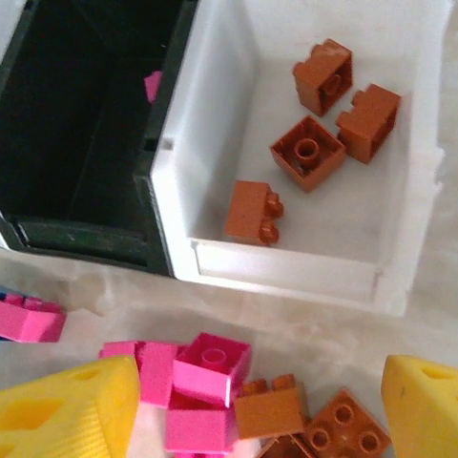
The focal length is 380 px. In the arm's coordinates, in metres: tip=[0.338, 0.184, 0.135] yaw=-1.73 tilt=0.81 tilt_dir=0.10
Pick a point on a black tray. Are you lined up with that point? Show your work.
Black tray: pixel (68, 143)
Going straight down, the gripper lands at: (317, 365)
Gap right in the image ≈ -0.164 m
Gap up in the image ≈ 0.149 m
Image right, in the arm's axes = (cos(yaw), sin(yaw)) = (cos(-1.73), sin(-1.73)) = (-0.159, -0.987)
Image up, in the arm's axes = (-sin(yaw), cos(yaw)) = (0.987, -0.159)
Move = gap right × image right + gap up × image up = -0.164 × (-0.159, -0.987) + 0.149 × (0.987, -0.159) = (0.173, 0.138) m
New position = tip + move = (0.338, 0.184) + (0.173, 0.138) = (0.511, 0.322) m
Length of the move = √(0.173² + 0.138²) = 0.221 m
Lined up (within 0.02 m)? 0.221 ≥ 0.02, so no
